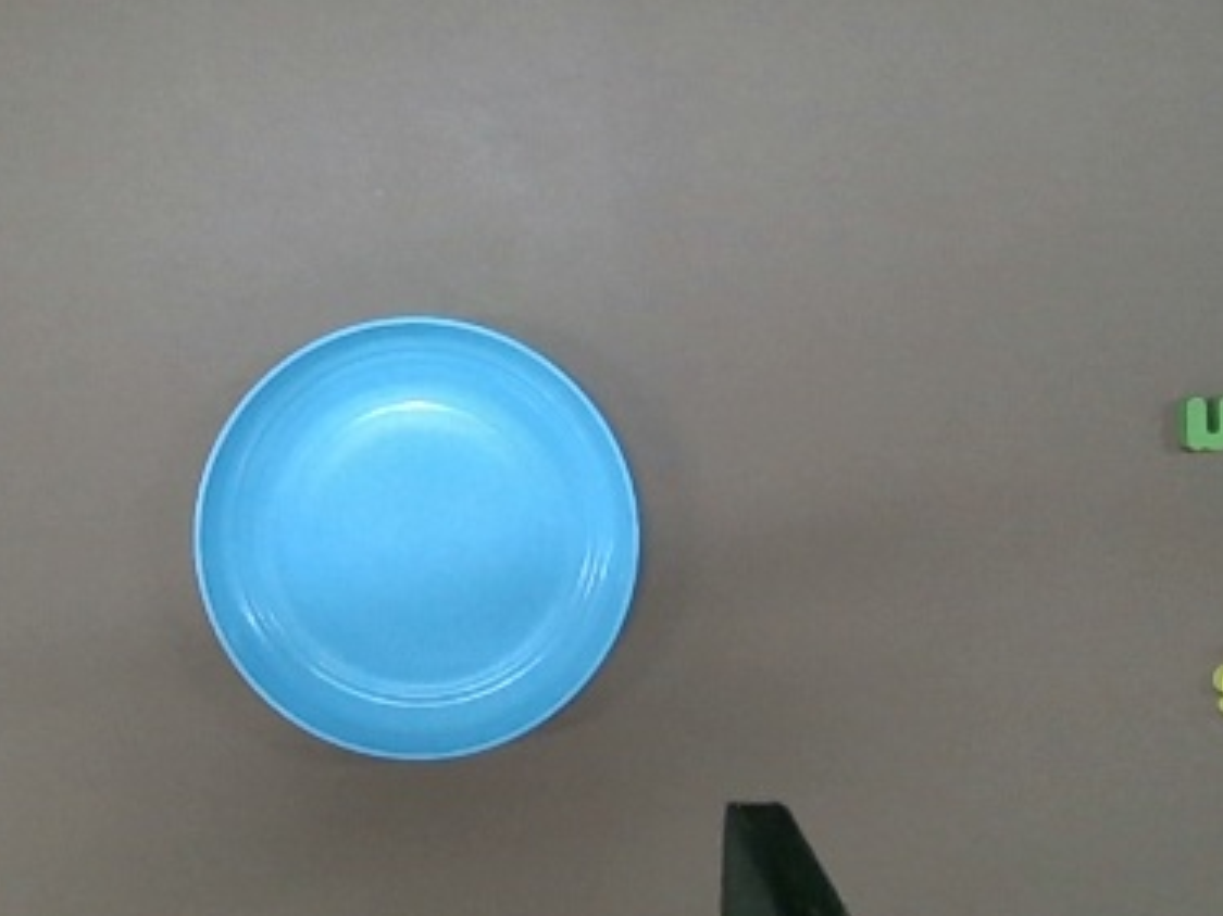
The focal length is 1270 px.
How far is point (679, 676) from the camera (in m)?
0.58
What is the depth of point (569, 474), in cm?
57.2
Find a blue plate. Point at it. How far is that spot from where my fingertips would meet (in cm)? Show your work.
Where the fingertips would meet: pixel (354, 831), depth: about 16.4 cm
Blue plate: pixel (412, 526), depth: about 57.7 cm
Forward = object depth - fingertip depth = 57.7 - 16.4 = 41.3 cm
Right of the fingertips: about 0.0 cm
Down from the fingertips: about 1.6 cm
Straight-line distance = sqrt(forward^2 + right^2 + down^2) = sqrt(41.3^2 + 0.0^2 + 1.6^2) = 41.3 cm
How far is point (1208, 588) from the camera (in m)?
0.57
